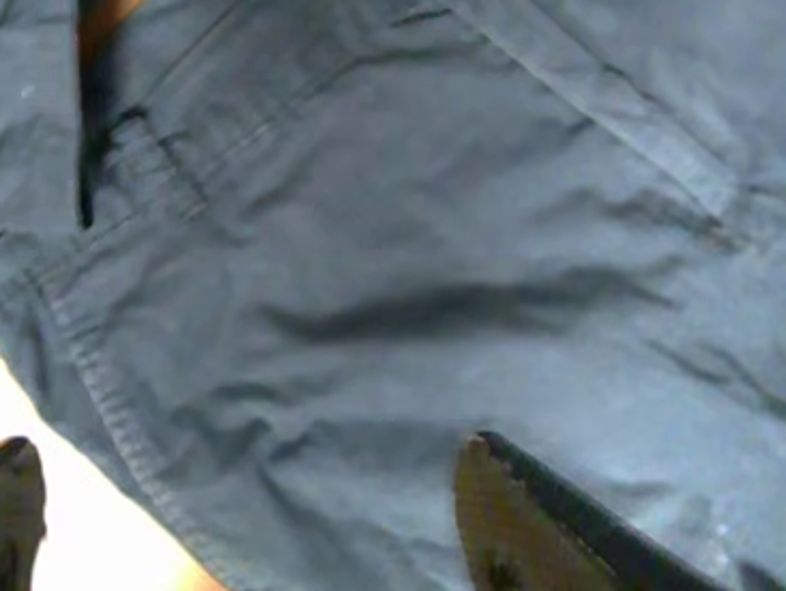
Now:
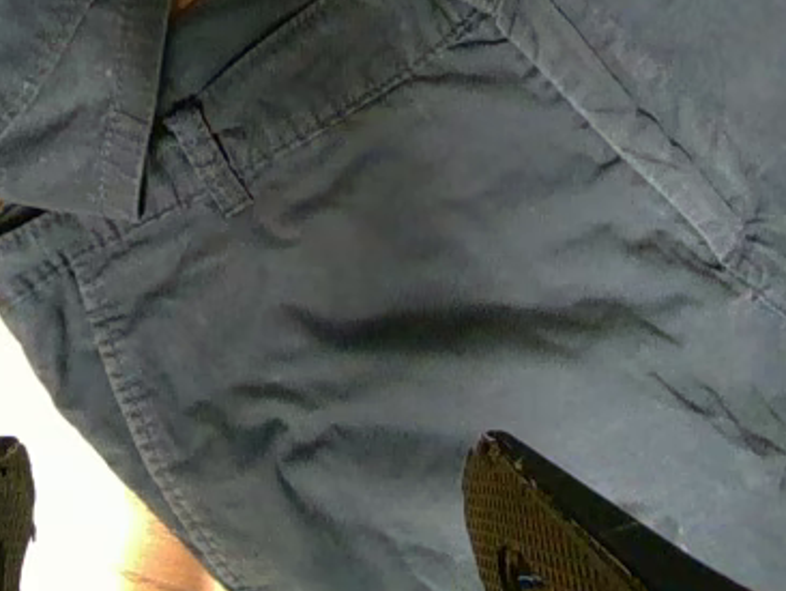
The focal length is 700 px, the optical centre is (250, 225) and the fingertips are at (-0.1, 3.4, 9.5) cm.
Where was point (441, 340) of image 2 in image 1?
[418, 326]
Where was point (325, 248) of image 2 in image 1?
[287, 242]
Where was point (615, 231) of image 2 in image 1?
[594, 195]
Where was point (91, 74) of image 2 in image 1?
[11, 94]
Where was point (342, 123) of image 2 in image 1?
[289, 115]
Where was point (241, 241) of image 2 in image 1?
[202, 244]
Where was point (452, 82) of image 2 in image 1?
[398, 60]
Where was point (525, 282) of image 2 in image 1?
[501, 258]
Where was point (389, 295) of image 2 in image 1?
[358, 284]
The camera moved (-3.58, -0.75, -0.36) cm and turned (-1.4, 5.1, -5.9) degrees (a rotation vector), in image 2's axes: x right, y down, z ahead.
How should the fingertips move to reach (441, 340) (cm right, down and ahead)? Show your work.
Same point in image 1: (418, 326)
Lens distortion: small
With the camera's turn undone = (418, 326) rotated by (1.4, -5.1, 5.9) degrees = (343, 320)
Parallax in x = 343 − 441 = -98 px
Pixels from centre = 343 − 250 = 93 px
Depth = (focal length × move right − pixels from centre × move ahead) ÷ parallax = (700 × (-3.58) − 93 × (-0.36)) ÷ (-98) = (-2506 − (-33.48)) ÷ (-98) = -2472.52 ÷ (-98) = 25.2 cm
Right of the camera = (x − centre x) × depth ÷ focal length = (441 − 250) × 25.2 ÷ 700 = 6.9 cm
Down from the camera = (y − centre y) × depth ÷ focal length = (340 − 225) × 25.2 ÷ 700 = 4.1 cm
Offset = (right, down, depth) − fingertips = (6.9, 4.1, 25.2) − (-0.1, 3.4, 9.5) = (7.0, 0.7, 15.7) cm
If I closed now, would that point be between the fingertips? no
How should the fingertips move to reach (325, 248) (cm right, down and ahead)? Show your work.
Same point in image 1: (287, 242)
Lens distortion: small
With the camera's turn undone = (287, 242) rotated by (1.4, -5.1, 5.9) degrees = (224, 225)
Parallax in x = 224 − 325 = -101 px
Pixels from centre = 224 − 250 = -26 px
Depth = (focal length × move right − pixels from centre × move ahead) ÷ parallax = (700 × (-3.58) − (-26) × (-0.36)) ÷ (-101) = (-2506 − 9.36) ÷ (-101) = -2515.36 ÷ (-101) = 24.9 cm
Right of the camera = (x − centre x) × depth ÷ focal length = (325 − 250) × 24.9 ÷ 700 = 2.7 cm
Down from the camera = (y − centre y) × depth ÷ focal length = (248 − 225) × 24.9 ÷ 700 = 0.8 cm
Offset = (right, down, depth) − fingertips = (2.7, 0.8, 24.9) − (-0.1, 3.4, 9.5) = (2.8, -2.6, 15.4) cm
If I closed now, would that point be between the fingertips? no
